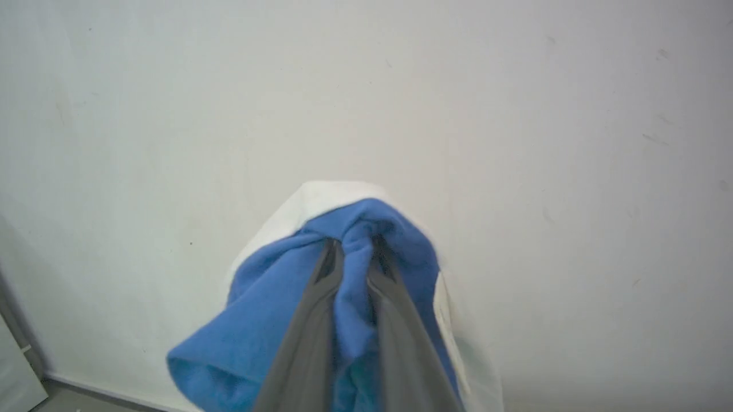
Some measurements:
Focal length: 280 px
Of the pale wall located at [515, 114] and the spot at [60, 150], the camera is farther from the spot at [60, 150].
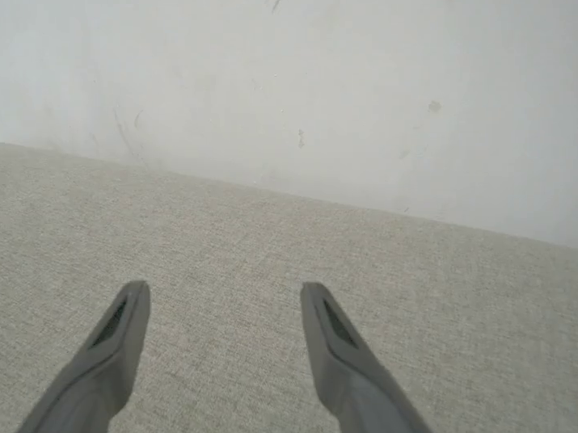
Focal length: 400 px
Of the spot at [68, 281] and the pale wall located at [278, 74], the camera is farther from the pale wall located at [278, 74].
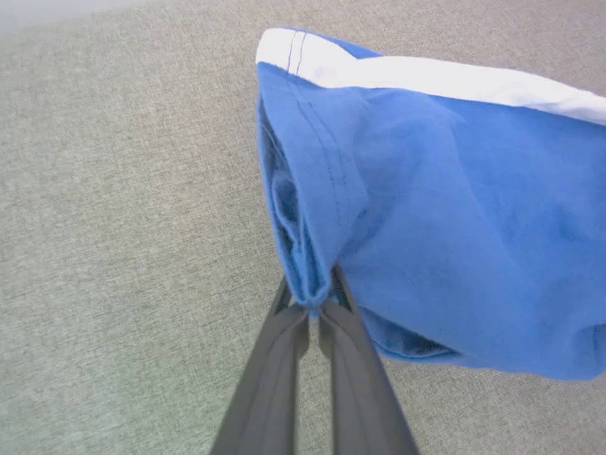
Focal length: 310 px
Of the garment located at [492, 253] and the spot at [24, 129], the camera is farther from the spot at [24, 129].
